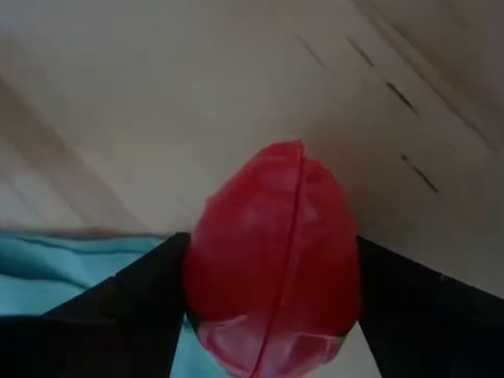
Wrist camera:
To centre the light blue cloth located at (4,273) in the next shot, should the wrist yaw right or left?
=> Left
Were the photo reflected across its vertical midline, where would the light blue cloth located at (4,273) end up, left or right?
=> Right
